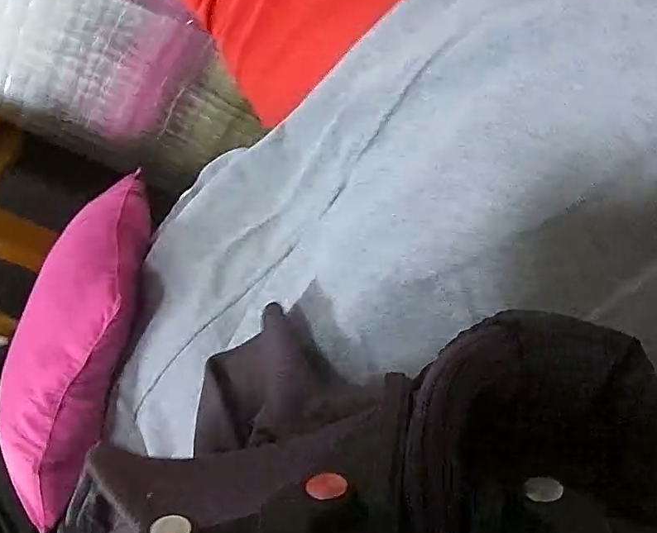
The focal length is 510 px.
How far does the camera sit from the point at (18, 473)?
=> approximately 51.1 centimetres
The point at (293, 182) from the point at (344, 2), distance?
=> approximately 16.9 centimetres
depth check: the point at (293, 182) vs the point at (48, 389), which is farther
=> the point at (48, 389)
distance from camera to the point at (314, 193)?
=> approximately 37.0 centimetres
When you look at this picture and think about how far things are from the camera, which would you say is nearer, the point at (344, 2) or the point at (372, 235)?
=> the point at (372, 235)
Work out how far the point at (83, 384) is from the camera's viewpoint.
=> approximately 46.8 centimetres
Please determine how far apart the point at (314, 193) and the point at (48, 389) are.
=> approximately 35.0 centimetres
